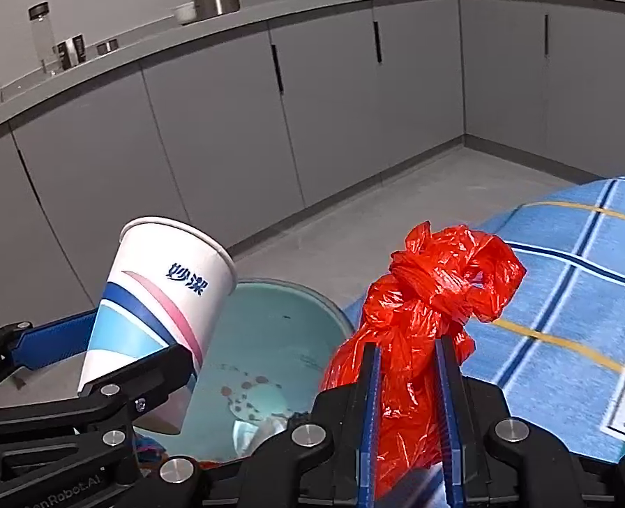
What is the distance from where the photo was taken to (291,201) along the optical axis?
146.7 centimetres

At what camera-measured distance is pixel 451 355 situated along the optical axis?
103mm

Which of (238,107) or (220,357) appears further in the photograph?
(238,107)

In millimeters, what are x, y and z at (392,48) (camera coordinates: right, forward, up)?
(260, 1398, 734)

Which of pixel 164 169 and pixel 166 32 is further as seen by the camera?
pixel 164 169

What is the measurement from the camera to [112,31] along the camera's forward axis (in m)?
1.35

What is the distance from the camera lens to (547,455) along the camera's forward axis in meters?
0.06

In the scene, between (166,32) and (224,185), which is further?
(224,185)

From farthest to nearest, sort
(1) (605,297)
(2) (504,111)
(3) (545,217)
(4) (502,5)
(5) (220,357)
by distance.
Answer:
(2) (504,111), (4) (502,5), (5) (220,357), (3) (545,217), (1) (605,297)

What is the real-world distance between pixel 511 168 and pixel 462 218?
1.389 ft

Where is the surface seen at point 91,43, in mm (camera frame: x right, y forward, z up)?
(-872, 1324, 755)

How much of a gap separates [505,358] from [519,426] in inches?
6.70

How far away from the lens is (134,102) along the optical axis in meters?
1.04

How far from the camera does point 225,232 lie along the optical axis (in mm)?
1377

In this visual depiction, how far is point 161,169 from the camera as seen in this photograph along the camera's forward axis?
1.17 m

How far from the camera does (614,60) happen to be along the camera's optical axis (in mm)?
1025

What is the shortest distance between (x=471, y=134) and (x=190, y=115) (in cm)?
122.0

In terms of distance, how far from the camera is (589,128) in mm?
1240

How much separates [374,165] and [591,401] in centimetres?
148.1

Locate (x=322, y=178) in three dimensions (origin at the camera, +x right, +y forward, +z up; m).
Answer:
(0.032, 1.499, 0.264)

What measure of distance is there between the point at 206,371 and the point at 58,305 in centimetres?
99.2

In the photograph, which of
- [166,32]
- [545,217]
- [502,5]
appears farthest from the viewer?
[502,5]

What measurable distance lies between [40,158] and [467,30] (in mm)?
1577
